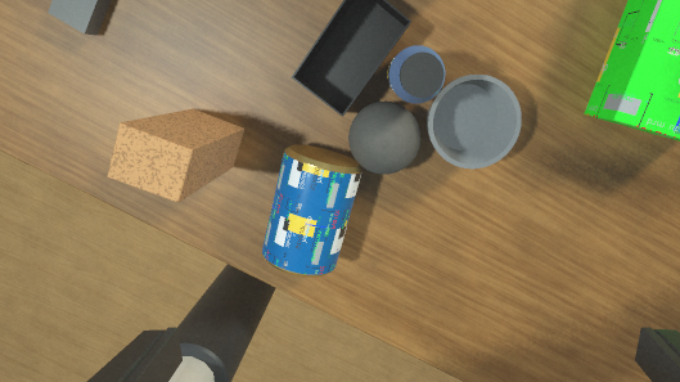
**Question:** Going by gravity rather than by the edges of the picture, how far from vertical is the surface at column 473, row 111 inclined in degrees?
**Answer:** 90 deg

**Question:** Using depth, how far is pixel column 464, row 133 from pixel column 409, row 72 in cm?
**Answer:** 15 centimetres

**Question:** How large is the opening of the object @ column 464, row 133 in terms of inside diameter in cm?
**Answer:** 7 centimetres

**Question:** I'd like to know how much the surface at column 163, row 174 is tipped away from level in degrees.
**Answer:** 0 deg

